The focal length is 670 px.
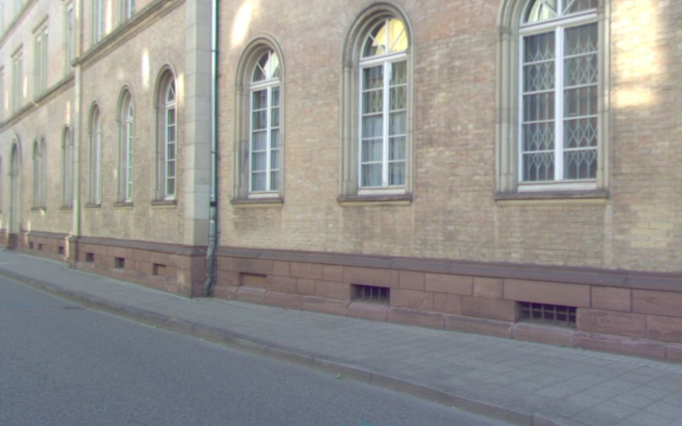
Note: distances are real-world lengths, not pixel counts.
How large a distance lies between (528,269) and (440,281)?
1.36m

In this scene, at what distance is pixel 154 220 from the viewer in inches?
592

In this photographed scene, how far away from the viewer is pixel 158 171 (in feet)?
49.9

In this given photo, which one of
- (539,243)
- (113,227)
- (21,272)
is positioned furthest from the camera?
(21,272)

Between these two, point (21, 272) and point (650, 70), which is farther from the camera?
point (21, 272)

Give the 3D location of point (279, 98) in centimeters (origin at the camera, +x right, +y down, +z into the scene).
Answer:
(-102, -190, 1166)

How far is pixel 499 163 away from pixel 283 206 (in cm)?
443

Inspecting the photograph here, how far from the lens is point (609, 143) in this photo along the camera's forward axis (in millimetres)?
7031

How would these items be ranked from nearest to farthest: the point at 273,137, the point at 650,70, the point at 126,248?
the point at 650,70
the point at 273,137
the point at 126,248

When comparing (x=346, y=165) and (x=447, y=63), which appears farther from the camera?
(x=346, y=165)

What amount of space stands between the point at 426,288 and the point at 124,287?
27.9 feet

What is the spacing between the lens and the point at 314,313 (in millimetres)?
10410

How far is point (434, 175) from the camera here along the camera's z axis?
897 centimetres

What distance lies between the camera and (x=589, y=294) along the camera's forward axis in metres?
7.13

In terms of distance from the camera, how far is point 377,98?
34.6ft

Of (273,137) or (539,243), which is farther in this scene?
(273,137)

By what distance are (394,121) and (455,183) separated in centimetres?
186

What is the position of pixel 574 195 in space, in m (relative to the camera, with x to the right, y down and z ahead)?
(2.67, -0.19, 7.35)

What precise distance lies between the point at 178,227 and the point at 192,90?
2670 millimetres

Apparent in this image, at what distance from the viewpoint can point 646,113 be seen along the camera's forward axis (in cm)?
673

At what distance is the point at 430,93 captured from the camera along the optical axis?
9.07 m

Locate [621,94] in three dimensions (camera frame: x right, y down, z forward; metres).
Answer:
(3.06, -1.27, 6.94)

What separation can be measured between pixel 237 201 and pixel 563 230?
21.8 feet
